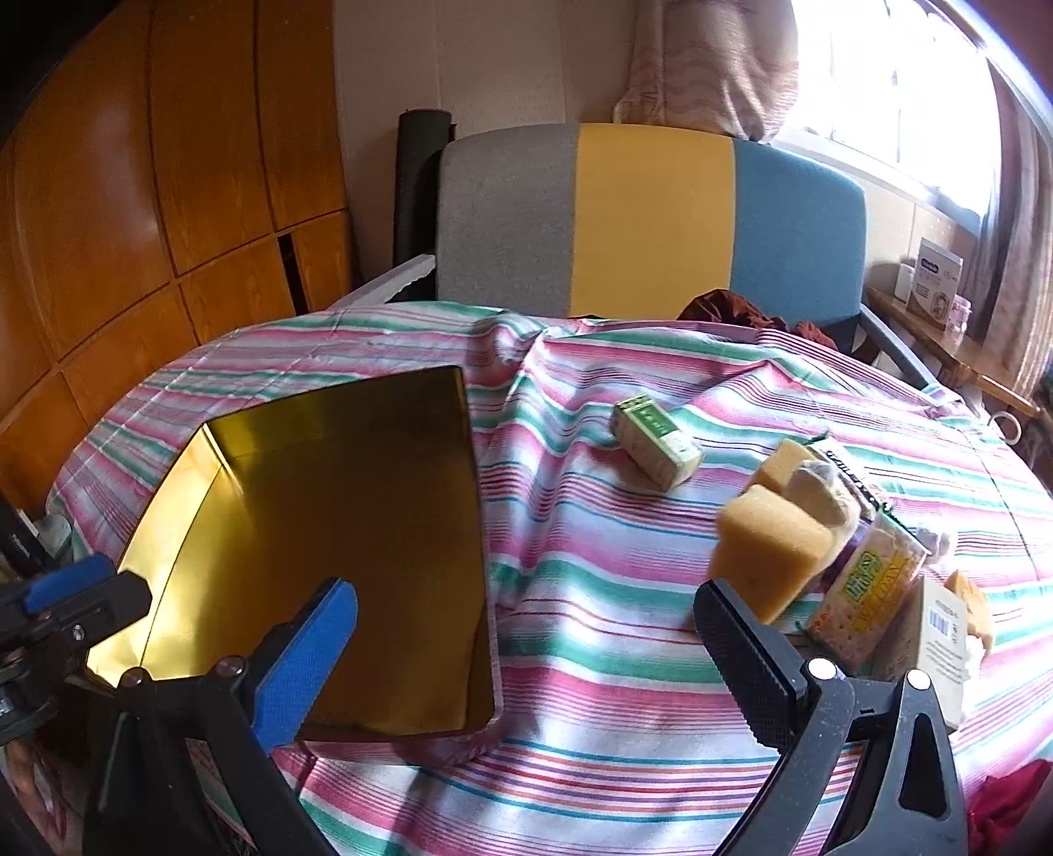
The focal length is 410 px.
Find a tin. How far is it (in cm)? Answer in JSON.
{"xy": [343, 514], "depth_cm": 27.8}
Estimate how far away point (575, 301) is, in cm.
93.4
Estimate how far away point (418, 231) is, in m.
1.016
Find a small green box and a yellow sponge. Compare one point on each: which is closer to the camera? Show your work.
Small green box: pixel (655, 440), depth ≈ 27.4 cm
Yellow sponge: pixel (770, 560), depth ≈ 15.4 cm
Comparison: 15.4 < 27.4
Closer to the camera: yellow sponge
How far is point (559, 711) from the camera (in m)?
0.163
